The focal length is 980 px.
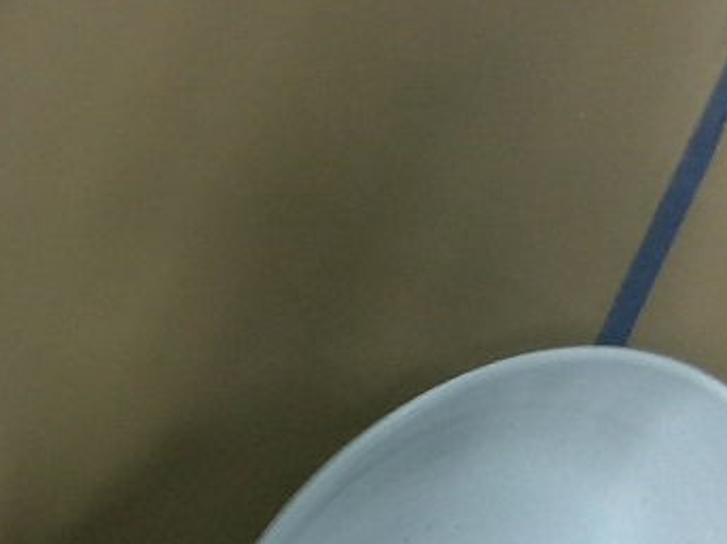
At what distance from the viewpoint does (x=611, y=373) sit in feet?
0.81

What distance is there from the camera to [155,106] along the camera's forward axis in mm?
215

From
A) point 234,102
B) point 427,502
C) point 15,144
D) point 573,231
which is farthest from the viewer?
point 573,231

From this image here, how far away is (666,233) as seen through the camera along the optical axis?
28.4cm

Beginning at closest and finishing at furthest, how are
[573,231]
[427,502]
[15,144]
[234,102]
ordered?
[15,144] → [234,102] → [427,502] → [573,231]

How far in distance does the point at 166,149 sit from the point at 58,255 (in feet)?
0.11

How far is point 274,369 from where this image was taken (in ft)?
0.76

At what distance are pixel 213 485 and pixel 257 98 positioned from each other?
3.57 inches

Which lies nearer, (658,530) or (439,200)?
(439,200)

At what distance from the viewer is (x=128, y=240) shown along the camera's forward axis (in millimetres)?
213

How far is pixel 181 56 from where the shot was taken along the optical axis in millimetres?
217

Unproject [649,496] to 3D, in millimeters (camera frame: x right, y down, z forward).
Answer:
(80, 63, 284)

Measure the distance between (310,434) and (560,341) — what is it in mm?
76

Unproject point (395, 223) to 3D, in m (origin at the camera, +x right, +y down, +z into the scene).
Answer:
(0.008, -0.012, 0.244)

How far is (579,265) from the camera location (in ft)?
0.89

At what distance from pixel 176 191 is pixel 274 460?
0.224ft

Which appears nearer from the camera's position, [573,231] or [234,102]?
[234,102]

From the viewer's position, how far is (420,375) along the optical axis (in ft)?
0.82

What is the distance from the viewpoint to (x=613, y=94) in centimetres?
27.2

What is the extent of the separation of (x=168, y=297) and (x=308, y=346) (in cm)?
3.7

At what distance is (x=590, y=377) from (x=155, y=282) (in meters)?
0.11

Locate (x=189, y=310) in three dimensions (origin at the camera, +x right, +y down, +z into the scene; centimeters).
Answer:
(-4.0, 0.9, 22.1)

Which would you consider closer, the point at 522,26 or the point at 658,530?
the point at 522,26
